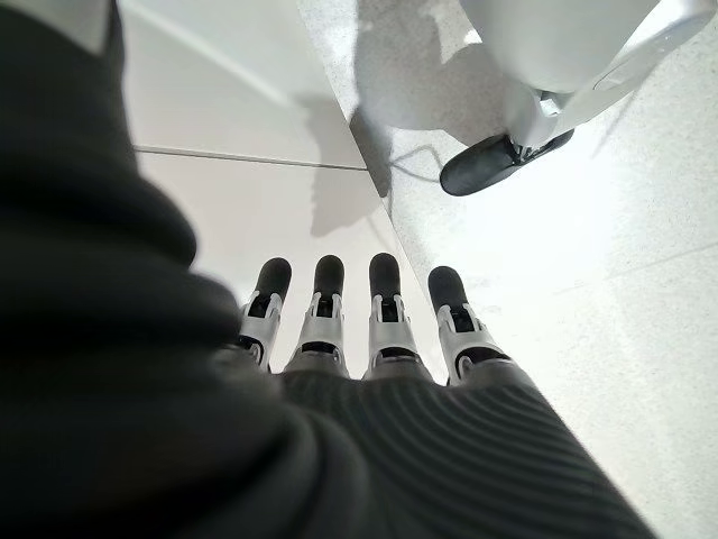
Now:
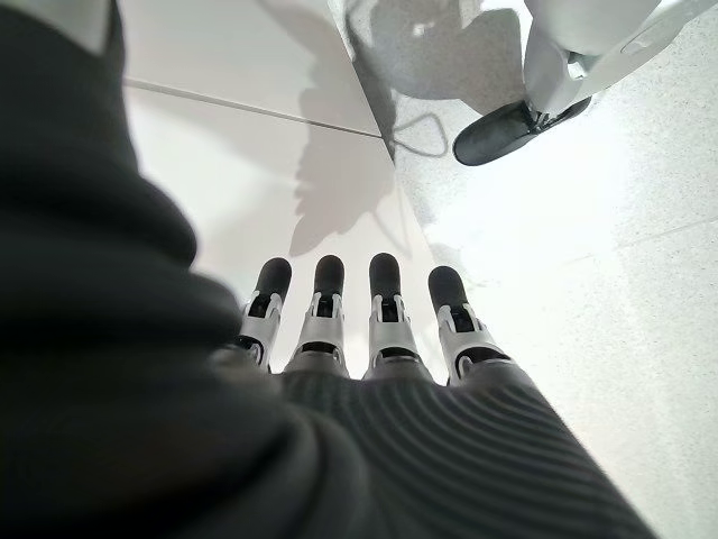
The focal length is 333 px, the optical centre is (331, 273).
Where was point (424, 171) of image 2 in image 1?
[411, 201]
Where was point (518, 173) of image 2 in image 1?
[505, 203]
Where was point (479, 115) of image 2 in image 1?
[464, 146]
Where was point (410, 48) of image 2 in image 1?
[394, 83]
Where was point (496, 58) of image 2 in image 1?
[479, 92]
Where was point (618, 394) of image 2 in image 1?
[619, 429]
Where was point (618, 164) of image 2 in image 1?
[605, 194]
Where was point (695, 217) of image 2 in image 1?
[685, 246]
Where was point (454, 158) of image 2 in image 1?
[441, 189]
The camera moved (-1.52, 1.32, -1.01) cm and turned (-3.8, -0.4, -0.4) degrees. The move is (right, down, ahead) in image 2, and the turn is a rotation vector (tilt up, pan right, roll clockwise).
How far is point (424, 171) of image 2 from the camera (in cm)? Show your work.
Match in image 1: (411, 201)
Lens distortion: small
Corrected for the turn = (411, 201) rotated by (3.8, 0.4, 0.4) degrees = (415, 178)
Parallax in x = 415 - 424 = -9 px, too small to triangulate
Estimated depth ≈ 51.5 cm
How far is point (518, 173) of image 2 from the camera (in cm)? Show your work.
Match in image 1: (505, 203)
Lens distortion: small
Corrected for the turn = (505, 203) rotated by (3.8, 0.4, 0.4) degrees = (511, 181)
Parallax in y = 181 - 173 = 8 px, too small to triangulate
Estimated depth ≈ 47.3 cm
